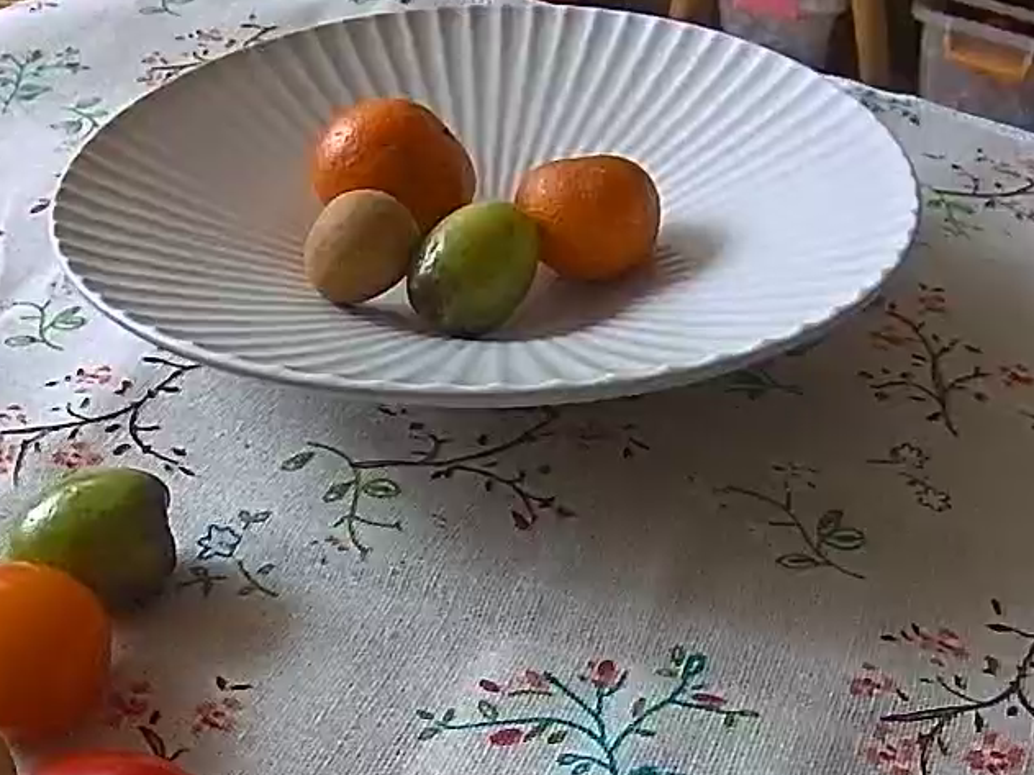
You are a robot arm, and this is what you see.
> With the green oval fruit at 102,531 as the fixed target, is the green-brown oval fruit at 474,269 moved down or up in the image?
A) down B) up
A
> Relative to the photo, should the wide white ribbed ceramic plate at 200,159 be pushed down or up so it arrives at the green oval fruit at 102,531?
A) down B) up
A
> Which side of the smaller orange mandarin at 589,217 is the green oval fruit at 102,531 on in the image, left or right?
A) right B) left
B
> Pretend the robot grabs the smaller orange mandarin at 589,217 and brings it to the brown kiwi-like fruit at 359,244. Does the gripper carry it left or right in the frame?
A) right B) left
B
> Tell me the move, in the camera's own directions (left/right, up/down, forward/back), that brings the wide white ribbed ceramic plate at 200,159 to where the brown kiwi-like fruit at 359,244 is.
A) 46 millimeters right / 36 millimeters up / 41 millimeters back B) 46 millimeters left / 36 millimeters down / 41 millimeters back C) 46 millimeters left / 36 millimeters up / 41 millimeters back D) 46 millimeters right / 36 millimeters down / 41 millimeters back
D
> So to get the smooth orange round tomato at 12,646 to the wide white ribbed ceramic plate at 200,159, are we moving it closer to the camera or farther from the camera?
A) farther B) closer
A
